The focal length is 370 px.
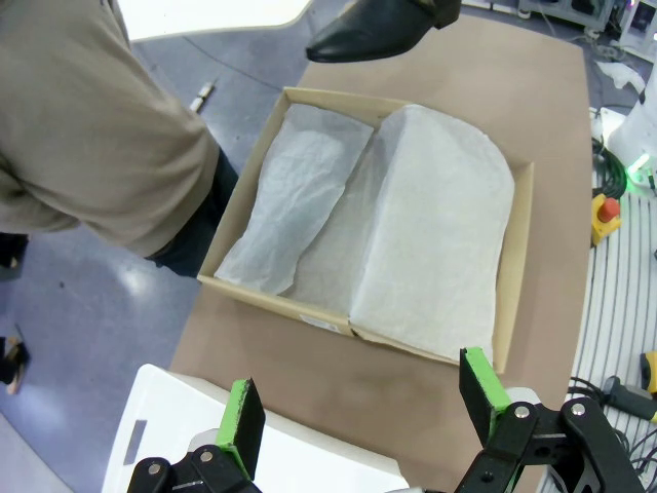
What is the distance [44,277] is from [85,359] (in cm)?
70.1

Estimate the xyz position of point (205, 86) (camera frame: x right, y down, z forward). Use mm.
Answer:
(-736, -991, 2004)

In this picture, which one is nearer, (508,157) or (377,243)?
(377,243)

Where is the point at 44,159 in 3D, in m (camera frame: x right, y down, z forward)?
(-0.398, -0.130, 0.404)

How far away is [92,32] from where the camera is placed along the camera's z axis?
378 mm

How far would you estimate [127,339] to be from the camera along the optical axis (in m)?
1.632

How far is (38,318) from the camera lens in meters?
1.803

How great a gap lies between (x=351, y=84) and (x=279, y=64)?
1505 millimetres

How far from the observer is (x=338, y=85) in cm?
69.2

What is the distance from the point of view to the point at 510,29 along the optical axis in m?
0.686

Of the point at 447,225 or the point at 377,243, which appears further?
the point at 447,225

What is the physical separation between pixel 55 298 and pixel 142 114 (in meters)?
1.939

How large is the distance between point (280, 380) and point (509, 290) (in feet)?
1.157

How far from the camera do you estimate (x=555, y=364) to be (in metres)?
0.460

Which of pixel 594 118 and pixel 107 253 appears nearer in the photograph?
pixel 594 118

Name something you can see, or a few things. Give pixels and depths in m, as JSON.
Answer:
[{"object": "box", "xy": [519, 248], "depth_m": 0.490}]

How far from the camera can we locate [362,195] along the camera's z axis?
0.599 meters

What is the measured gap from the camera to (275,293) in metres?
0.525
